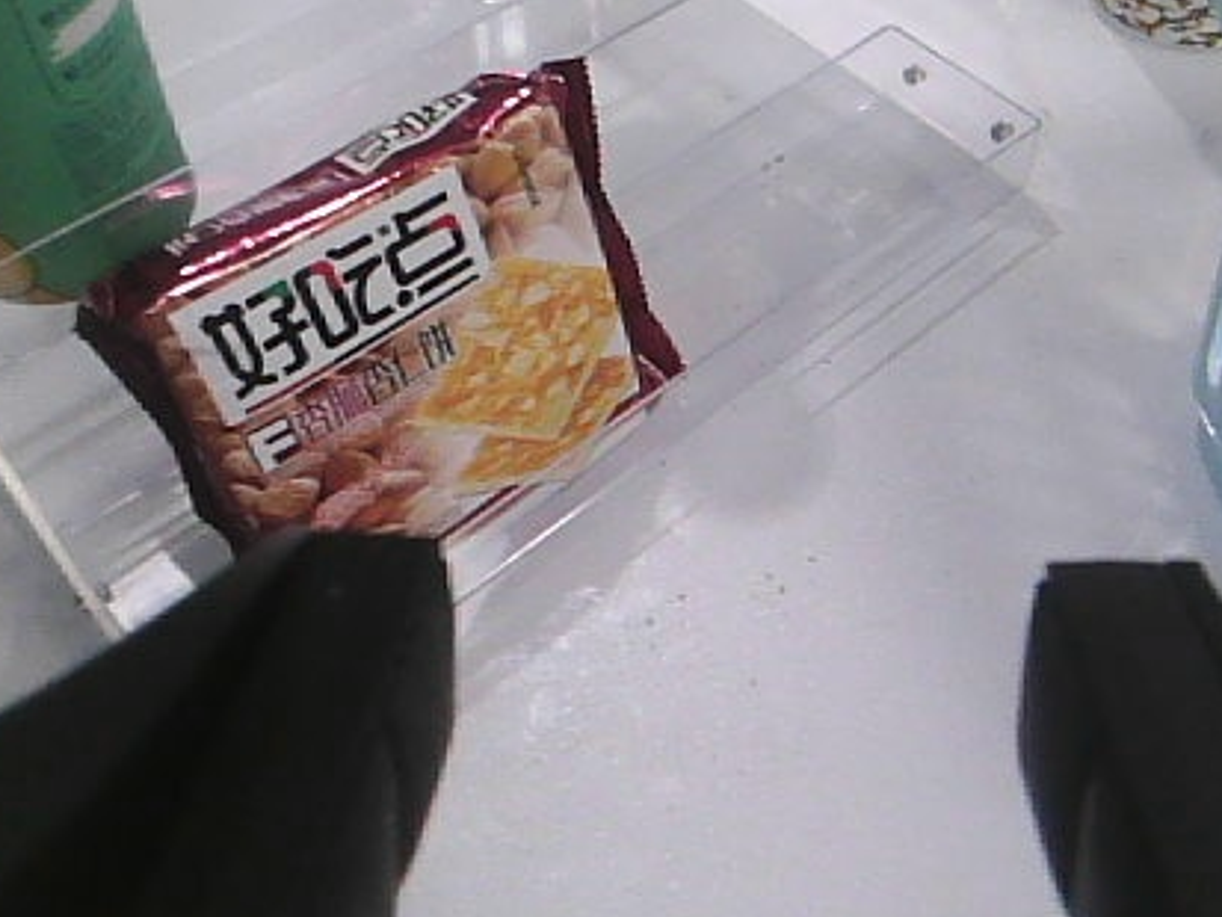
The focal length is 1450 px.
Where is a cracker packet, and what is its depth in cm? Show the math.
Location: (400, 338)
Edges: (181, 460), (617, 222)
Span in the image = sqrt((617 - 181)^2 + (460 - 222)^2) = 497 px
True span: about 13.7 cm
Distance from the camera = focal length * true span / span in the image = 1450 * 13.7 / 497 = 40.0 cm
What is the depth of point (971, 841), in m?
0.39
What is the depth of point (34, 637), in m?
0.42
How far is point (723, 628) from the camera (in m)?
0.43
